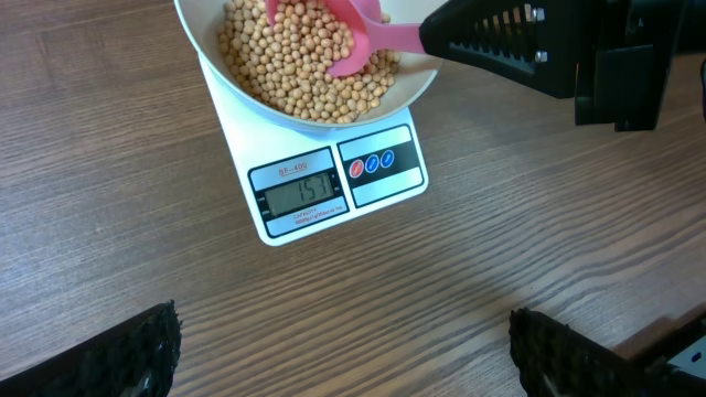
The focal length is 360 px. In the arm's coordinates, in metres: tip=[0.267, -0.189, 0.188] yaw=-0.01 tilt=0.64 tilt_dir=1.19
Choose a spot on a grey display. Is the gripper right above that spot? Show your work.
Grey display: at (298, 193)
Spot straight below the gripper: (287, 271)
Offset right in the picture ~ 0.005 m
Offset up in the picture ~ 0.062 m
Picture right, in the arm's axes = (cos(yaw), sin(yaw)) = (cos(-0.01), sin(-0.01)) = (1.000, -0.010)
Picture up, in the arm's axes = (-sin(yaw), cos(yaw)) = (0.010, 1.000)
Move = offset right * picture right + offset up * picture up = 0.005 * (1.000, -0.010) + 0.062 * (0.010, 1.000) = (0.006, 0.062) m
Goal = tip + move = (0.267, -0.189) + (0.006, 0.062) = (0.273, -0.127) m
Length of the move = sqrt(0.006**2 + 0.062**2) = 0.062 m
Lined up (within 0.02 m)? 0.062 >= 0.02, so no
